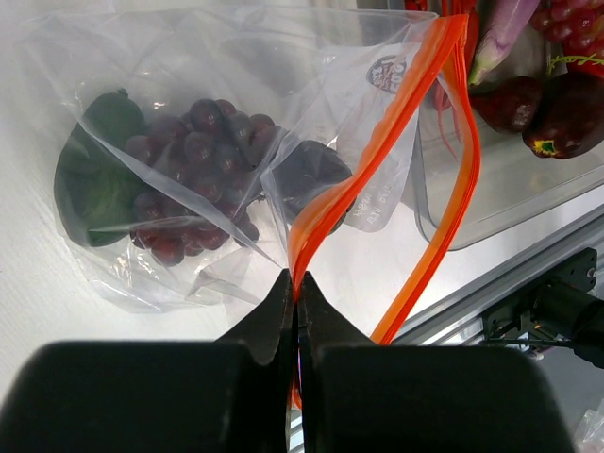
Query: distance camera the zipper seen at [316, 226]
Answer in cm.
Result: 13.6 centimetres
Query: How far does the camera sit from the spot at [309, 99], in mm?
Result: 308 millimetres
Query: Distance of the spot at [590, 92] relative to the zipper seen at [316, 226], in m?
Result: 0.351 metres
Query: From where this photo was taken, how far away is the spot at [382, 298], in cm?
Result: 40.3 centimetres
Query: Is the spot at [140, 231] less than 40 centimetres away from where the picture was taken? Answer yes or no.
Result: yes
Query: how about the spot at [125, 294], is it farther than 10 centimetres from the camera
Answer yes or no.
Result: yes
